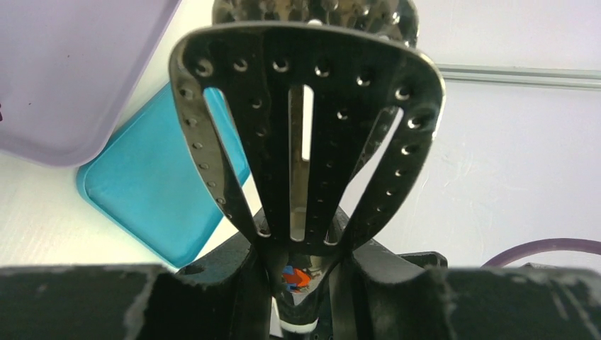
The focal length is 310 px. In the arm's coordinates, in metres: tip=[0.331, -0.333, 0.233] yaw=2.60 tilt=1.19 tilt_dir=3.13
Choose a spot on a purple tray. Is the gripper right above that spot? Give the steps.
Purple tray: at (78, 44)
Going straight down, the gripper lands at: (47, 151)
Offset right in the image ≈ 0.042 m
Offset up in the image ≈ 0.076 m
Image right, in the arm's axes = (cos(yaw), sin(yaw)) = (cos(2.60), sin(2.60)) = (-0.857, 0.516)
Image up, in the arm's axes = (-sin(yaw), cos(yaw)) = (-0.516, -0.857)
Move = offset right × image right + offset up × image up = 0.042 × (-0.857, 0.516) + 0.076 × (-0.516, -0.857) = (-0.075, -0.043) m
Goal = tip + move = (0.331, -0.333) + (-0.075, -0.043) = (0.256, -0.376) m
Length of the move = √((-0.075)² + (-0.043)²) = 0.086 m
Lined up (within 0.02 m)? 0.086 ≥ 0.02, so no
